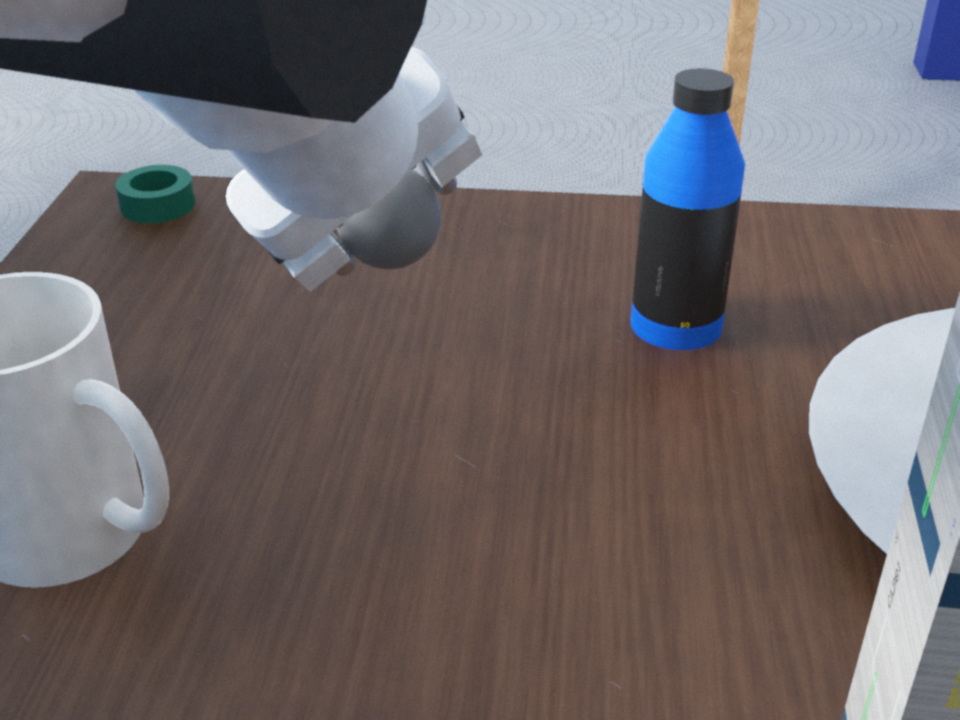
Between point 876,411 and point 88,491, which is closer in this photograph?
point 88,491

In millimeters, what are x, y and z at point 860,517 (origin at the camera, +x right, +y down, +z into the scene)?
(168, 70, 516)

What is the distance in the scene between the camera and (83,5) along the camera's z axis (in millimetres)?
216

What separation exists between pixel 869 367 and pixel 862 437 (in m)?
0.056

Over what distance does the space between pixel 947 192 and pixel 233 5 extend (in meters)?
2.430

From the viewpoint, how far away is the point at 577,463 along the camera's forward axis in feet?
1.907

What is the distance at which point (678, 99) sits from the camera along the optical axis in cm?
59.6

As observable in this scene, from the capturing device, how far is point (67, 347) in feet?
1.522

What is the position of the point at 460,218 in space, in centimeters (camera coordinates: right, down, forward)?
(-1.3, -9.6, 79.0)

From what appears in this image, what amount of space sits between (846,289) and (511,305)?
20.6cm

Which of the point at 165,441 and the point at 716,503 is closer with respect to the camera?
the point at 716,503

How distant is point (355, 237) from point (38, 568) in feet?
0.671

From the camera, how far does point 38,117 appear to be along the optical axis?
2.727m

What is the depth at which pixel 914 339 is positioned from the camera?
0.637 metres

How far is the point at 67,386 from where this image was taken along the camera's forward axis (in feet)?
1.537

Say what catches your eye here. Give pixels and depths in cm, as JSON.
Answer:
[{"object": "bottle", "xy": [688, 216], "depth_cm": 61.3}]

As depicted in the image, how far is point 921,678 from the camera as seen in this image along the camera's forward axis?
35.6cm

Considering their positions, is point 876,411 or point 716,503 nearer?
point 716,503
